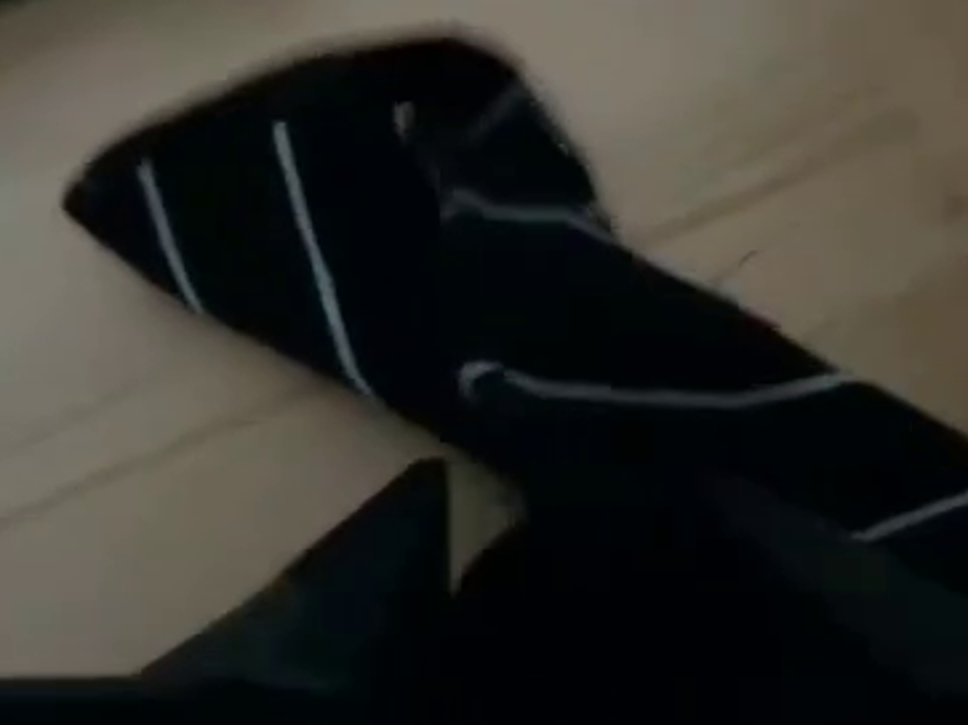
Need to align with the black striped sock @ 537,374: what's my horizontal and vertical correction?
left by 0.4 cm, up by 1.3 cm
In this picture, how far from the camera is the black striped sock @ 537,374?
Options: 11.7 cm | 21.2 cm
11.7 cm
